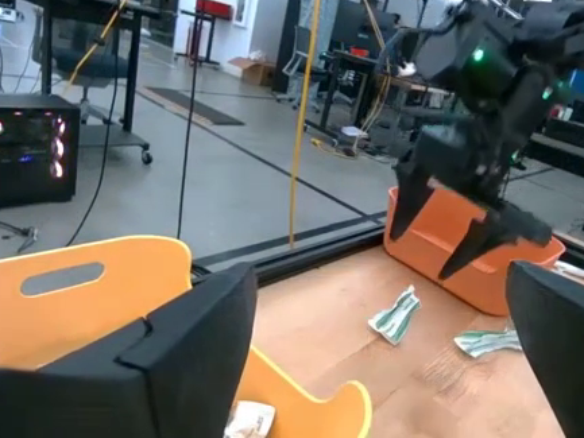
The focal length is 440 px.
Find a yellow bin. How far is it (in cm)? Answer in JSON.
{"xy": [64, 317], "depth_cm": 26.5}
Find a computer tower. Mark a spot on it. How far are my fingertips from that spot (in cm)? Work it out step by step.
Where the fingertips would meet: at (380, 276), depth ≈ 11.0 cm
Computer tower: at (7, 132), depth ≈ 174.5 cm
Ahead = object depth - fingertip depth = 174.5 - 11.0 = 163.5 cm
Right of the fingertips ≈ -135.2 cm
Down from the fingertips ≈ -29.1 cm
Total distance = sqrt(ahead^2 + right^2 + down^2) = sqrt(163.5^2 + (-135.2)^2 + (-29.1)^2) = 214.1 cm
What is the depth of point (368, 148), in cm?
417.2
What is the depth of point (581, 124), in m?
1.069
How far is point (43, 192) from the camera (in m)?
1.926
